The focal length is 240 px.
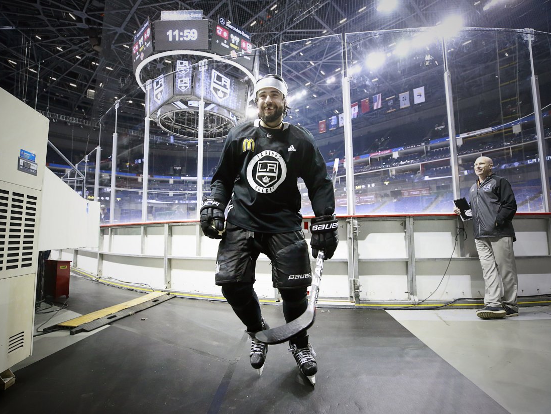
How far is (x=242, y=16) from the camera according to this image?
28.6 feet

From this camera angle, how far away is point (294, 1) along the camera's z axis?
26.0 ft

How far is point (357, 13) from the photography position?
8445mm

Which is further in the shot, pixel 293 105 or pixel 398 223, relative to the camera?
pixel 293 105

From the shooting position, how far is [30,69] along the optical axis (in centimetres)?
1019

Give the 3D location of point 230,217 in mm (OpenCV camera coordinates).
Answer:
(-272, 61, 1468)

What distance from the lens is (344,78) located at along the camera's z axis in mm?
3684

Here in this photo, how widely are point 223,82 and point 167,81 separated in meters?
1.45

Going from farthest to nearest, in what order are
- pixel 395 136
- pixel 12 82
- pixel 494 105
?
pixel 395 136
pixel 494 105
pixel 12 82

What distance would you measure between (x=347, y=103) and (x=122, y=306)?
164 inches

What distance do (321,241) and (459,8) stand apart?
1060 centimetres

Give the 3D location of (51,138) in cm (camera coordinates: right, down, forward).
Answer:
(-1481, -452, 1607)

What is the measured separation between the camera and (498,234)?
99.0 inches

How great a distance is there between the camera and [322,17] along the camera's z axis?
8.70 m

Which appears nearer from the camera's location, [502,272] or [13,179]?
[13,179]

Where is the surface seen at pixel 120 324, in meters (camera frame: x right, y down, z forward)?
(-1.57, 1.19, 2.45)

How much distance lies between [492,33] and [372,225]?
424cm

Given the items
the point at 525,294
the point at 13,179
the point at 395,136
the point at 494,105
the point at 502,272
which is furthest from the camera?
the point at 395,136

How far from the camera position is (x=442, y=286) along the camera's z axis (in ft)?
10.0

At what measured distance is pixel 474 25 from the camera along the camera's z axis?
7.46 m

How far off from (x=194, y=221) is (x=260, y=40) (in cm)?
900

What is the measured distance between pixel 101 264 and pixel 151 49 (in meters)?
5.45

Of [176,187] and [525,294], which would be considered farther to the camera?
[176,187]
